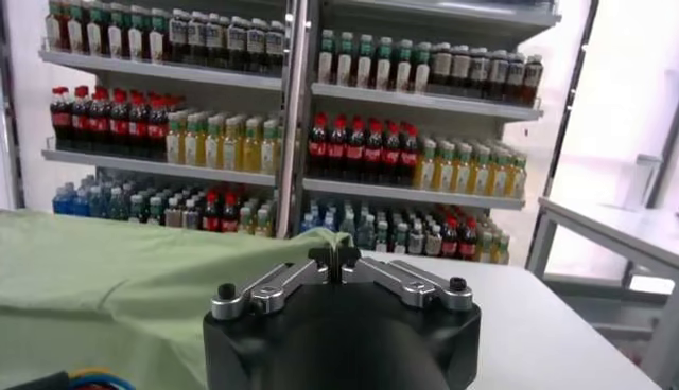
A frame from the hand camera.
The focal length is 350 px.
Of the surface at (543, 231) and the surface at (525, 331), the one with the larger depth is the surface at (543, 231).
From where the picture was taken, the surface at (338, 120) is about 1.4 m away.
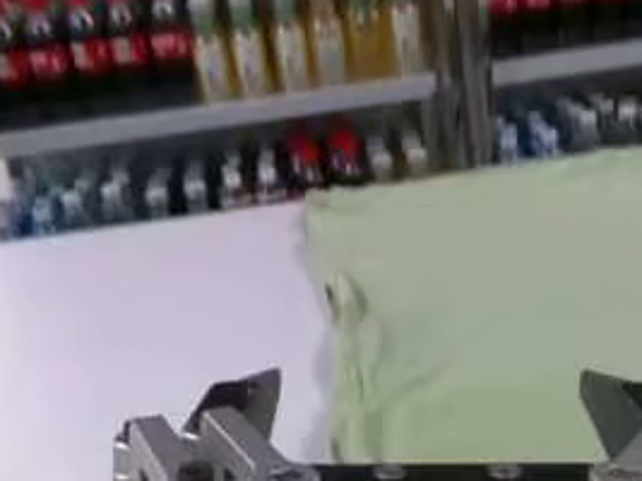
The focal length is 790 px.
From where the picture was taken, the surface at (6, 32) is about 1.1 m away.
